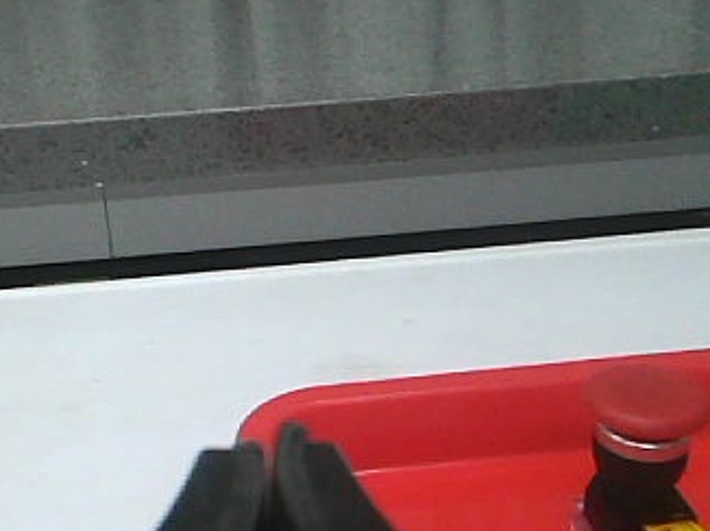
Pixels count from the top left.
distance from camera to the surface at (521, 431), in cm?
45.1 cm.
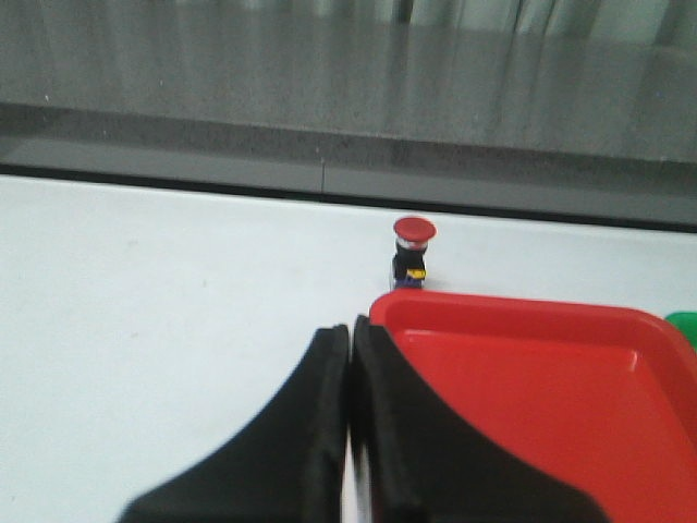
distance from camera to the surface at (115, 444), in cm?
36.9 cm.
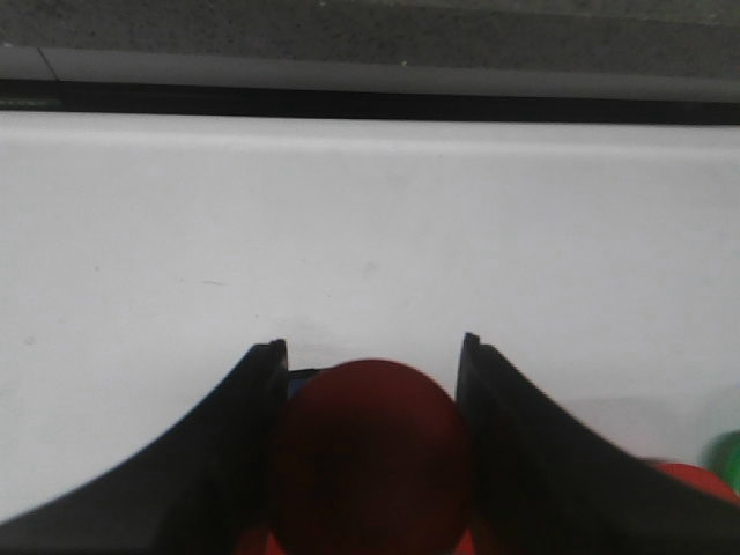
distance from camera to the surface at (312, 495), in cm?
9.0 cm.
